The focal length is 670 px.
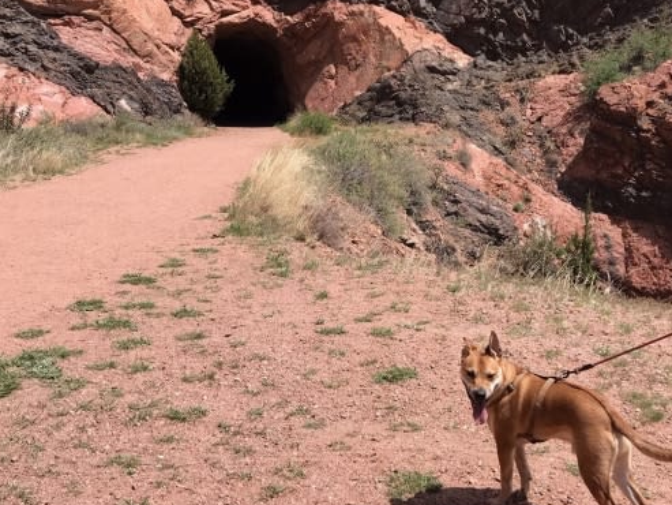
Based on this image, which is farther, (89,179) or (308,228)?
(89,179)

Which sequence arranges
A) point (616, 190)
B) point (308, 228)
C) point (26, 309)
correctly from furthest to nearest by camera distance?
point (616, 190) > point (308, 228) > point (26, 309)

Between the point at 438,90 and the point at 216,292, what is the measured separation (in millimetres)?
12899

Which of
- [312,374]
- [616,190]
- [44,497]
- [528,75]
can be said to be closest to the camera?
[44,497]

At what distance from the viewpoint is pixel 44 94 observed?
16935mm

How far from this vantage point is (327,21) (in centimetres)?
2187

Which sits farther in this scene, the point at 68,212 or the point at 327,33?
the point at 327,33

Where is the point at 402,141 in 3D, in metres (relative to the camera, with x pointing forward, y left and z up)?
(15.86, -1.60, 2.65)

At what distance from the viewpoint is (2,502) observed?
3.88 metres

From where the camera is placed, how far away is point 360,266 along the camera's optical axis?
8.91 m

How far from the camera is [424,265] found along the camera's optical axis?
30.7 feet

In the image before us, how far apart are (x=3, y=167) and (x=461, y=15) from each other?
47.0 feet

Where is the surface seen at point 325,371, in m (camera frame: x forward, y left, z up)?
(5.75, 0.09, -1.00)

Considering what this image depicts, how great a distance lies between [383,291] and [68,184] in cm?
722

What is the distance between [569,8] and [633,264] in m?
9.38

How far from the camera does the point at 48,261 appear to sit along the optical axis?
28.2 ft

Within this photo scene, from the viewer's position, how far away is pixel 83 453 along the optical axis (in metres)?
4.42

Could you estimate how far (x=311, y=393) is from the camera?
5.37 meters

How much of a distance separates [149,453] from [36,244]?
18.6 feet

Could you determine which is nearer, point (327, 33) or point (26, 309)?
point (26, 309)

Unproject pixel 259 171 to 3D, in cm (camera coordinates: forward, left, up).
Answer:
(1188, 134, 144)

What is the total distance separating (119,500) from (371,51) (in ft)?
61.2

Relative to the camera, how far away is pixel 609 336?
22.0 feet
